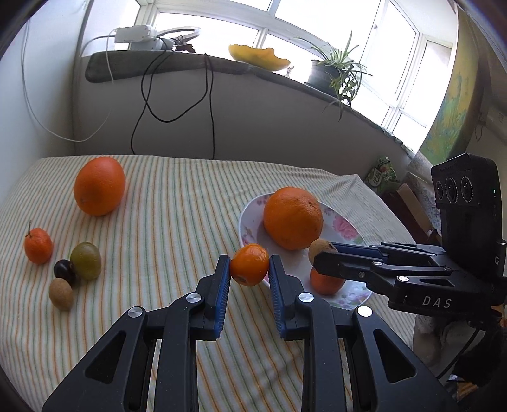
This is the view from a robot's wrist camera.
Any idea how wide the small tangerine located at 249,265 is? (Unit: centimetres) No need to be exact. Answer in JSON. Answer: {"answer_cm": 2}
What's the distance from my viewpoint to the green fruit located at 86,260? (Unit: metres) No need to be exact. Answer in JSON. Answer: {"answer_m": 0.12}
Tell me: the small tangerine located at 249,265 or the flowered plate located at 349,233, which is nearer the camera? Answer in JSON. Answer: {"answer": "small tangerine"}
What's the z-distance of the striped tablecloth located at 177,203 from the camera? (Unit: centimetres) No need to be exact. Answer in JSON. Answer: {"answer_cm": 24}
